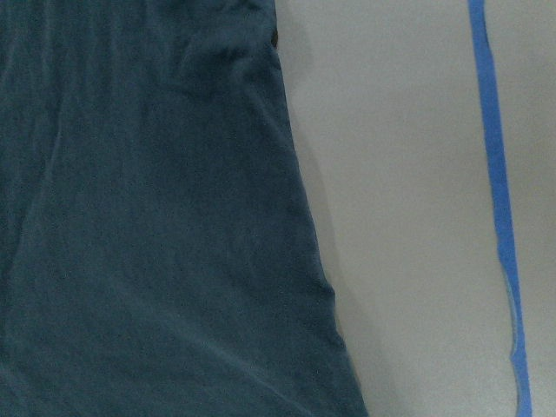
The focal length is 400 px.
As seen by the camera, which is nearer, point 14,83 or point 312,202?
point 312,202

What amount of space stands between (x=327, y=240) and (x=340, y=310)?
0.049m

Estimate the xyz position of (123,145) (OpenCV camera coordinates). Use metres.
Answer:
(-0.112, -0.044, 0.289)

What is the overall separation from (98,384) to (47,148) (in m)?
0.187

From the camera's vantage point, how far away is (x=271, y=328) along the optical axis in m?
0.276

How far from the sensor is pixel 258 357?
0.281 metres

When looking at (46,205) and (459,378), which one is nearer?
(459,378)

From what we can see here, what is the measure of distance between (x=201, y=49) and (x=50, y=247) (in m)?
0.192

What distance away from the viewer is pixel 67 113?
0.296 meters

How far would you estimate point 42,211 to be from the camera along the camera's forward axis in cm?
31.1

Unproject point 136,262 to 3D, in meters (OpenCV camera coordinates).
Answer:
(-0.105, 0.041, 0.297)

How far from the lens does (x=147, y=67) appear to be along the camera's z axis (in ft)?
0.909

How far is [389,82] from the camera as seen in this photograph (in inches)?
9.64

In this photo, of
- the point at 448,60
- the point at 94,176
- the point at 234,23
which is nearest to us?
the point at 448,60

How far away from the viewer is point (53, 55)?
0.293m

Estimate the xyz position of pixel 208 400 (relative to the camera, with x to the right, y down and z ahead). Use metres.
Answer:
(-0.052, 0.142, 0.296)

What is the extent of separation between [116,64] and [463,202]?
0.249 metres

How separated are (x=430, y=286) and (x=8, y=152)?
325 millimetres

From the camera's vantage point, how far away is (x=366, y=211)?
25.7 centimetres

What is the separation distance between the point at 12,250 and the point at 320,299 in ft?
0.816

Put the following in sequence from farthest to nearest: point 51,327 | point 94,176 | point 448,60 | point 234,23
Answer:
point 51,327, point 94,176, point 234,23, point 448,60

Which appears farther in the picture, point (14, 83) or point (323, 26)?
point (14, 83)

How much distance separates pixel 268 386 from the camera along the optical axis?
283mm
